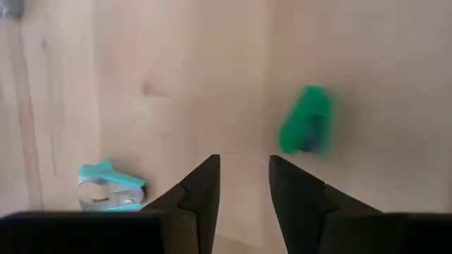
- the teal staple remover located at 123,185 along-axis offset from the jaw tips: 51 mm
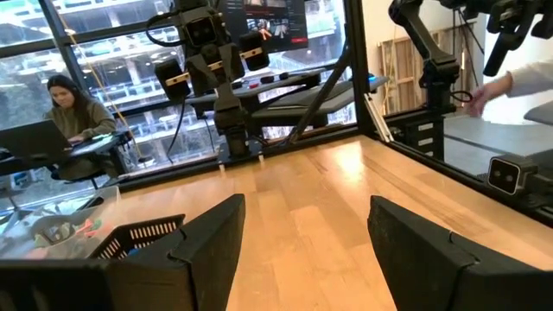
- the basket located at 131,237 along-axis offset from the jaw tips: 269 mm
